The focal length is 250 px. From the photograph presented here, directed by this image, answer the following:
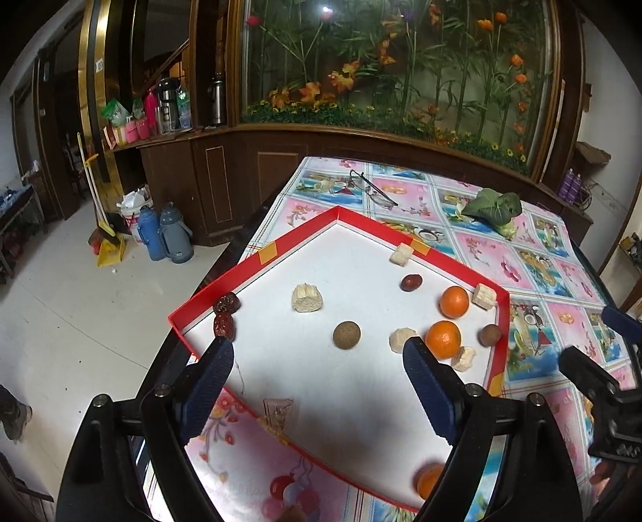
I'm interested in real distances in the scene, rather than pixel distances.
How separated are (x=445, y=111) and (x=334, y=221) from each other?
1.134 m

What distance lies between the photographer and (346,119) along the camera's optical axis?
1026mm

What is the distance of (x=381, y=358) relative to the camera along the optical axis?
188 mm

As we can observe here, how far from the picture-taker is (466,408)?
60mm

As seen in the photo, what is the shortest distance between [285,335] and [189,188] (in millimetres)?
1272

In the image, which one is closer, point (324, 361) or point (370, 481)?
point (370, 481)

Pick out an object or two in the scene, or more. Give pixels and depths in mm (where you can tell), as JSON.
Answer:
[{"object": "lowest orange", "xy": [428, 480]}, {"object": "floor", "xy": [60, 289]}, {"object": "white tray", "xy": [361, 402], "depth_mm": 160}, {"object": "planter glass", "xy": [401, 60]}]

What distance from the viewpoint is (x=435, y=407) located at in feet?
0.232

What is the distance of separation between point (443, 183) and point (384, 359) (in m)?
0.438

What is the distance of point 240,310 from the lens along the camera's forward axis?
211 mm

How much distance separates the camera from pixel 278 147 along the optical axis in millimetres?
1115

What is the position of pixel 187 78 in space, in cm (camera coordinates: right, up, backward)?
(-70.8, 105.1, -88.9)

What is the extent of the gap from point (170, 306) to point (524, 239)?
4.577 ft

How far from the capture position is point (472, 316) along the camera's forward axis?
0.745 ft

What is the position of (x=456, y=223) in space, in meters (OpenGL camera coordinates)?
(0.244, 0.086, -0.385)

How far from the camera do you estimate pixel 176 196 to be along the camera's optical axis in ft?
3.932

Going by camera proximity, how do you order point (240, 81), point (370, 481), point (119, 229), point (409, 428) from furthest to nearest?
point (119, 229) > point (240, 81) > point (409, 428) > point (370, 481)

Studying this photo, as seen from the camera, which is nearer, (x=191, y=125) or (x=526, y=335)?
(x=526, y=335)
